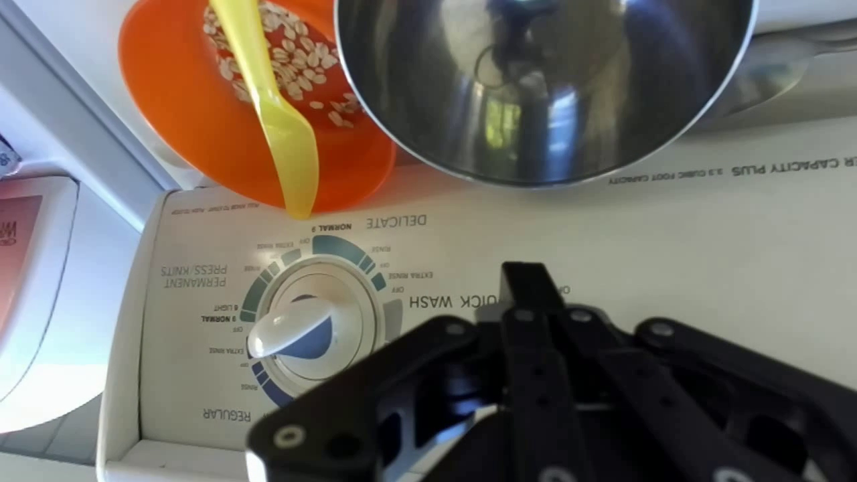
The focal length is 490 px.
Query: which one closer to camera, the yellow knife seen at <288, 147> or the steel bowl seen at <556, 100>?
Result: The steel bowl
Query: How wide is the large round knob seen at <294, 327> where the fingers would close on it? I need it in inches.
Result: ~0.7 inches
Query: What's the depth to the cream back panel seen at <657, 260>? I need it in inches.
Result: ~7.9 inches
Query: What's the distance between the cream back panel seen at <657, 260> and the steel bowl seen at <556, 100>? I need it in inches.
Result: ~3.1 inches
